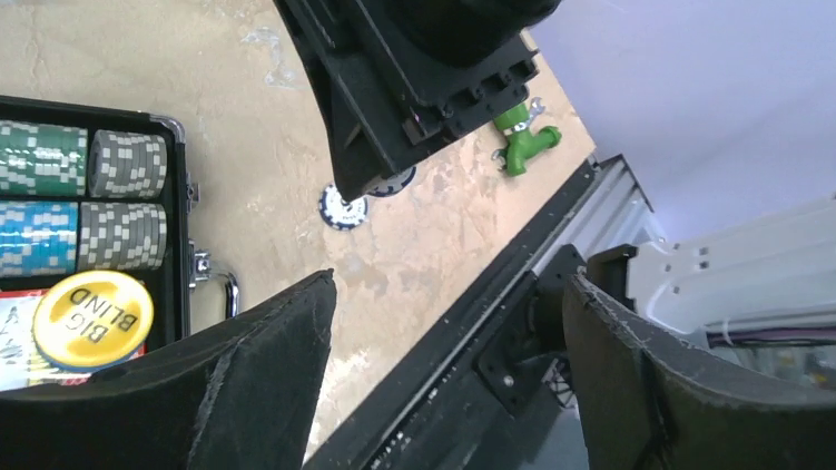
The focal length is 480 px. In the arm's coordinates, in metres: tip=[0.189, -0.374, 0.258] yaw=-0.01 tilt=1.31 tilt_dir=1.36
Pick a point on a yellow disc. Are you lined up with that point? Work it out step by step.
Yellow disc: at (91, 324)
Going straight down, the gripper lands at: (243, 352)
Gap right in the image ≈ -0.087 m
Gap up in the image ≈ 0.004 m
Image right, in the arm's axes = (cos(yaw), sin(yaw)) = (cos(-0.01), sin(-0.01)) = (1.000, -0.010)
Image up, in the arm's axes = (-sin(yaw), cos(yaw)) = (0.010, 1.000)
Move = gap right × image right + gap up × image up = -0.087 × (1.000, -0.010) + 0.004 × (0.010, 1.000) = (-0.087, 0.005) m
New position = tip + move = (0.189, -0.374) + (-0.087, 0.005) = (0.102, -0.369) m
Length of the move = √((-0.087)² + 0.005²) = 0.087 m
Lined up (within 0.02 m)? 0.087 ≥ 0.02, so no
